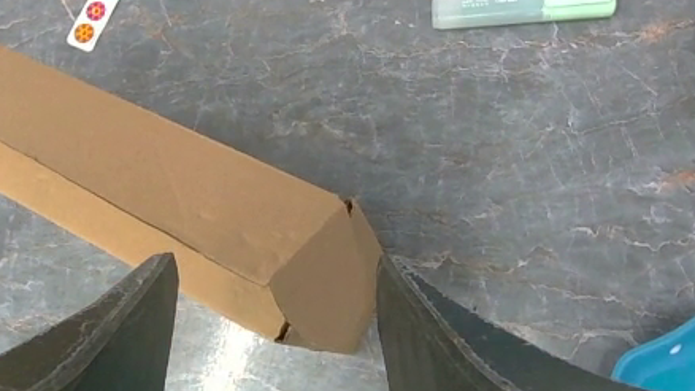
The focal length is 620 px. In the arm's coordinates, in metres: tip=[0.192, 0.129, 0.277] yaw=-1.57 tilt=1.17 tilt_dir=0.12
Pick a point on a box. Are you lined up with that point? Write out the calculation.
Box: at (280, 255)
Going straight down, the gripper lands at: (391, 326)
Error right in the image ≈ -0.018 m
Error up in the image ≈ 0.014 m
Image right, in the arm's axes = (cos(yaw), sin(yaw)) = (cos(-1.57), sin(-1.57)) = (0.001, -1.000)
Image up, in the arm's axes = (-sin(yaw), cos(yaw)) = (1.000, 0.001)
Move = error right · image right + error up · image up = -0.018 · (0.001, -1.000) + 0.014 · (1.000, 0.001) = (0.014, 0.018) m
New position = tip + move = (0.192, 0.129) + (0.014, 0.018) = (0.206, 0.147) m
Length of the move = √(0.014² + 0.018²) = 0.023 m
Lined up (within 0.02 m)? 0.023 ≥ 0.02, so no
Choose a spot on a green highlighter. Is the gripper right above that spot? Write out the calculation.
Green highlighter: at (579, 0)
Going straight down, the gripper lands at: (391, 326)
Error right in the image ≈ 0.136 m
Error up in the image ≈ 0.203 m
Image right, in the arm's axes = (cos(yaw), sin(yaw)) = (cos(-1.57), sin(-1.57)) = (0.001, -1.000)
Image up, in the arm's axes = (-sin(yaw), cos(yaw)) = (1.000, 0.001)
Move = error right · image right + error up · image up = 0.136 · (0.001, -1.000) + 0.203 · (1.000, 0.001) = (0.203, -0.136) m
New position = tip + move = (0.192, 0.129) + (0.203, -0.136) = (0.395, -0.007) m
Length of the move = √(0.203² + (-0.136)²) = 0.244 m
Lined up (within 0.02 m)? 0.244 ≥ 0.02, so no
